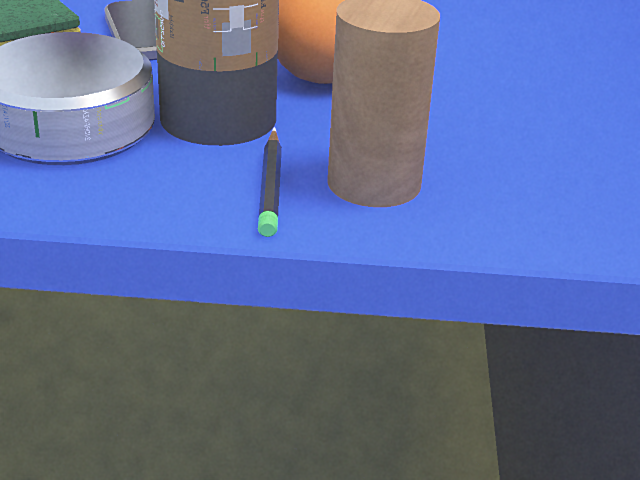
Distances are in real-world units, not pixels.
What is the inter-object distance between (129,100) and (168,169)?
0.121ft

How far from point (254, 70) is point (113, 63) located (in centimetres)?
6.9

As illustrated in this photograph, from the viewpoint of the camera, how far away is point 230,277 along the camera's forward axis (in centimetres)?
44.8

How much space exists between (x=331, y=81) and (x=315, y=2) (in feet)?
0.148

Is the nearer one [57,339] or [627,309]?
[627,309]

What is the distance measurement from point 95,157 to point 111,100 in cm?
2.9

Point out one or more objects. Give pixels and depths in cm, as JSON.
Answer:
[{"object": "pencil", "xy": [270, 187], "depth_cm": 47.0}]

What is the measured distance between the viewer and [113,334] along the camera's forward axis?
6.093 ft

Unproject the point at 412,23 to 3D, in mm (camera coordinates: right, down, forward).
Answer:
(39, -90, 437)

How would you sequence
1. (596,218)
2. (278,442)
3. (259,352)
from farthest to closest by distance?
(259,352)
(278,442)
(596,218)

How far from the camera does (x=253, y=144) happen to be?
1.703ft

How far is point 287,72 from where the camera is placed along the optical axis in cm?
59.1

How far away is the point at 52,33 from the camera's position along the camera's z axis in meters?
0.535

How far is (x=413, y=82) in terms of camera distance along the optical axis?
0.443m

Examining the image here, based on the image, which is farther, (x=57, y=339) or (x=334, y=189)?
(x=57, y=339)

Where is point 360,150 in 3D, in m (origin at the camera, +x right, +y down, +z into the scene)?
(0.018, -0.039, 0.460)

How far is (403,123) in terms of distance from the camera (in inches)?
17.82

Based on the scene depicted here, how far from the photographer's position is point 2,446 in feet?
5.312
